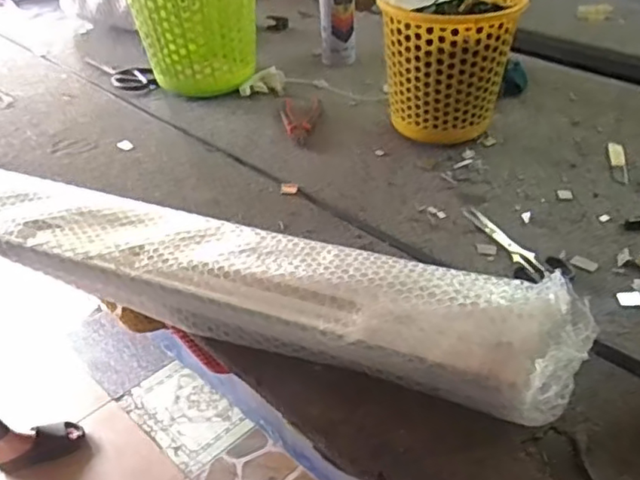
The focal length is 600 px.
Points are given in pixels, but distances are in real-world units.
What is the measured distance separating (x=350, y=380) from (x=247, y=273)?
0.498 feet

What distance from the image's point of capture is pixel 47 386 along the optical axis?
77.29 inches

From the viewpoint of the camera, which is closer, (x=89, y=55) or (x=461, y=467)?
(x=461, y=467)

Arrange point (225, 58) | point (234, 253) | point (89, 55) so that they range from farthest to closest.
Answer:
point (89, 55)
point (225, 58)
point (234, 253)

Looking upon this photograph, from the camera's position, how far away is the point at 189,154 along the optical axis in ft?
3.10

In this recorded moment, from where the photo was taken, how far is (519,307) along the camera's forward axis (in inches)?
20.78

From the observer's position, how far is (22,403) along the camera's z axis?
1.88 metres

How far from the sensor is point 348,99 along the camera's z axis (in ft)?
3.35

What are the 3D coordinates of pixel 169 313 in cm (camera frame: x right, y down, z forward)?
(-16.4, 8.1, 65.2)

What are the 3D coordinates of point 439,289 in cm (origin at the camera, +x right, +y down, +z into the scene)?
(11.0, 4.7, 54.8)

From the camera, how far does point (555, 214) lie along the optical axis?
2.534 ft

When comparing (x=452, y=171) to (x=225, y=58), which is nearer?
(x=452, y=171)

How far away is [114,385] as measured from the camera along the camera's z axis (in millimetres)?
1936

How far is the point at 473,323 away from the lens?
52.4 cm

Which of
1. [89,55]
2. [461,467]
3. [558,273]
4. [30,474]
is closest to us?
[461,467]

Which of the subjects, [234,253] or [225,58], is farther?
[225,58]

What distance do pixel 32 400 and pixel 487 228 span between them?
1.69 metres

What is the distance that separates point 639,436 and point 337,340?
277mm

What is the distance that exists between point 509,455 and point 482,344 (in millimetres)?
101

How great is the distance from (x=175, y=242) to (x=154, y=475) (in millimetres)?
1182

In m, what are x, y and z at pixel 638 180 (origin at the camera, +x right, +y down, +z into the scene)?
(0.433, -0.078, 0.819)

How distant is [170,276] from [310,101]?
49.8 centimetres

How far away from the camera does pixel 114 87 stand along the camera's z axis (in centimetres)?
115.0
